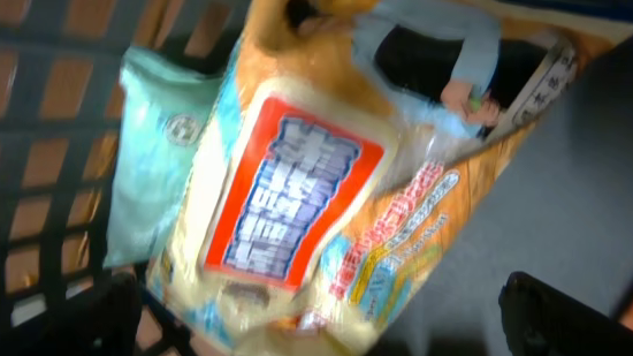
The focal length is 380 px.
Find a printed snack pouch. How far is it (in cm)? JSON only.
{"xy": [404, 57], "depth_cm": 11.6}
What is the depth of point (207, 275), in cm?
16.0
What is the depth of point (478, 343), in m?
0.162
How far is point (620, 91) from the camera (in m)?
0.125
